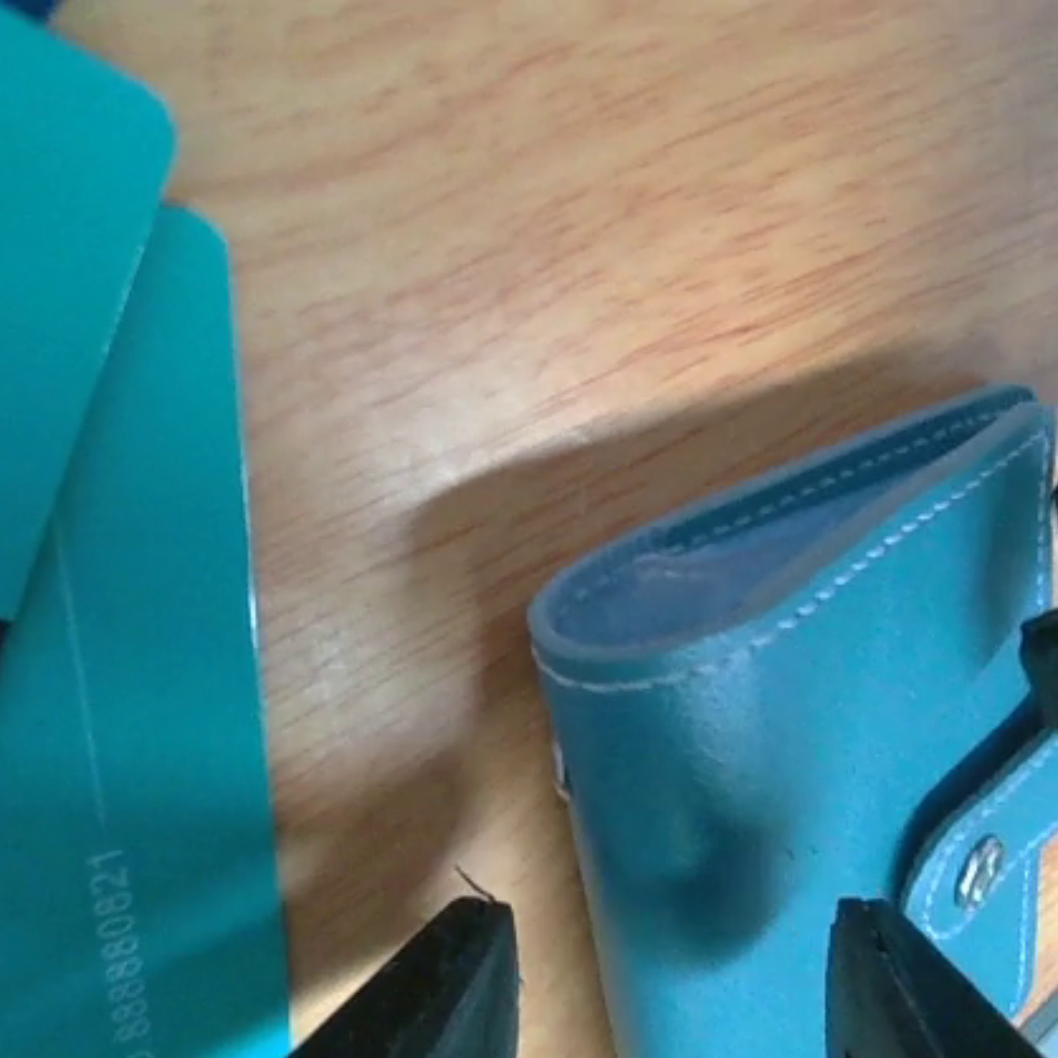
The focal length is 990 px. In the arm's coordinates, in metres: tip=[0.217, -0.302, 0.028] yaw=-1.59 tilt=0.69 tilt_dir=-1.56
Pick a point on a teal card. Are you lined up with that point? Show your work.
Teal card: at (18, 158)
Going straight down, the gripper lands at: (670, 949)
Offset right in the image ~ -0.036 m
Offset up in the image ~ 0.070 m
Image right, in the arm's axes = (cos(yaw), sin(yaw)) = (cos(-1.59), sin(-1.59)) = (-0.019, -1.000)
Image up, in the arm's axes = (-sin(yaw), cos(yaw)) = (1.000, -0.019)
Move = offset right * image right + offset up * image up = -0.036 * (-0.019, -1.000) + 0.070 * (1.000, -0.019) = (0.071, 0.035) m
Target = tip + move = (0.217, -0.302) + (0.071, 0.035) = (0.288, -0.267) m
Distance to move = sqrt(0.071**2 + 0.035**2) = 0.079 m
Lined up (within 0.02 m)? 0.079 >= 0.02, so no
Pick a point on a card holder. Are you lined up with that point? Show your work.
Card holder: at (793, 715)
Going straight down, the gripper lands at: (670, 949)
Offset right in the image ~ 0.014 m
Offset up in the image ~ 0.022 m
Image right, in the arm's axes = (cos(yaw), sin(yaw)) = (cos(-1.59), sin(-1.59)) = (-0.019, -1.000)
Image up, in the arm's axes = (-sin(yaw), cos(yaw)) = (1.000, -0.019)
Move = offset right * image right + offset up * image up = 0.014 * (-0.019, -1.000) + 0.022 * (1.000, -0.019) = (0.022, -0.014) m
Target = tip + move = (0.217, -0.302) + (0.022, -0.014) = (0.239, -0.316) m
Distance to move = sqrt(0.022**2 + (-0.014)**2) = 0.026 m
Lined up (within 0.02 m)? 0.026 >= 0.02, so no
